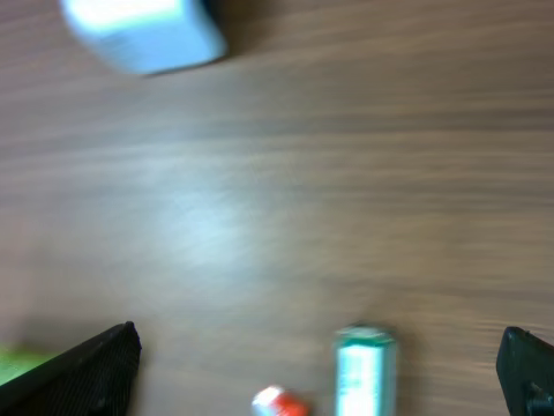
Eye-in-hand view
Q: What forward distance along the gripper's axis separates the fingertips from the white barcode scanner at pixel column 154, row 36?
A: 8.3 inches.
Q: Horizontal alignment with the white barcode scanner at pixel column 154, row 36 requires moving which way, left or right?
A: Left.
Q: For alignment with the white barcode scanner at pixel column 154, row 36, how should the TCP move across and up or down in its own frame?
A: Left by 4.5 inches / up by 2.8 inches.
